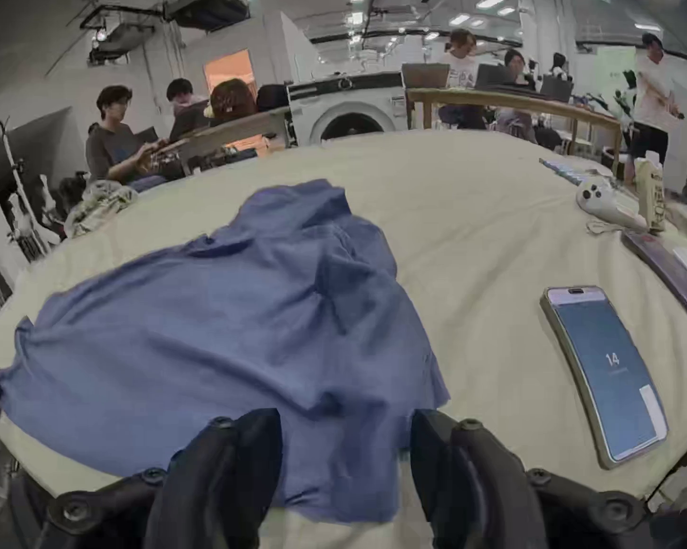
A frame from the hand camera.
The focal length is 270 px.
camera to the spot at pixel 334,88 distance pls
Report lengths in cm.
115.4 centimetres or so.
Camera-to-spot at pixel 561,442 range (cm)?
9.9 centimetres or so.
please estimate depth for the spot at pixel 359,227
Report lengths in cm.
That's 27.8 centimetres.
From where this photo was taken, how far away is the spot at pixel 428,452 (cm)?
9.7 centimetres from the camera.
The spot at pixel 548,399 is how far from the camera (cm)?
12.3 centimetres from the camera.
